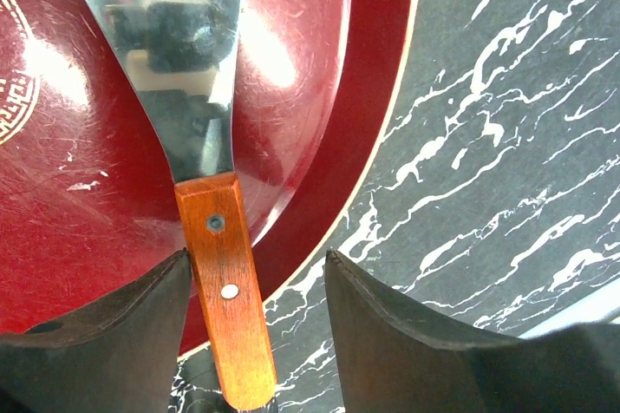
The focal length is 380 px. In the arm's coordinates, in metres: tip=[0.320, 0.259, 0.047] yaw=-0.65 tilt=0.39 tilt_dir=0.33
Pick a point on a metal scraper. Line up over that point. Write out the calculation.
Metal scraper: pixel (227, 291)
Where the gripper would land: (241, 253)
Offset right in the image ≈ -0.007 m
Offset up in the image ≈ -0.012 m
Image right, in the arm's axes = (cos(yaw), sin(yaw)) = (cos(-0.65), sin(-0.65)) = (0.796, -0.605)
Image up, in the arm's axes = (-sin(yaw), cos(yaw)) = (0.605, 0.796)
Move = offset right × image right + offset up × image up = -0.007 × (0.796, -0.605) + (-0.012) × (0.605, 0.796) = (-0.013, -0.005) m
New position = tip + move = (0.320, 0.259) + (-0.013, -0.005) = (0.307, 0.254) m
Distance to move = √((-0.013)² + (-0.005)²) = 0.014 m
Lined up already (within 0.02 m)? 0.014 < 0.02, so yes
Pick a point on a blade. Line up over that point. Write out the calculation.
Blade: pixel (171, 75)
Where the gripper would land: (241, 253)
Offset right in the image ≈ -0.019 m
Offset up in the image ≈ 0.067 m
Image right, in the arm's axes = (cos(yaw), sin(yaw)) = (cos(-0.65), sin(-0.65)) = (0.796, -0.605)
Image up, in the arm's axes = (-sin(yaw), cos(yaw)) = (0.605, 0.796)
Move = offset right × image right + offset up × image up = -0.019 × (0.796, -0.605) + 0.067 × (0.605, 0.796) = (0.025, 0.065) m
New position = tip + move = (0.320, 0.259) + (0.025, 0.065) = (0.345, 0.324) m
Distance to move = √(0.025² + 0.065²) = 0.070 m
Lined up already (within 0.02 m)? 0.070 ≥ 0.02, so no
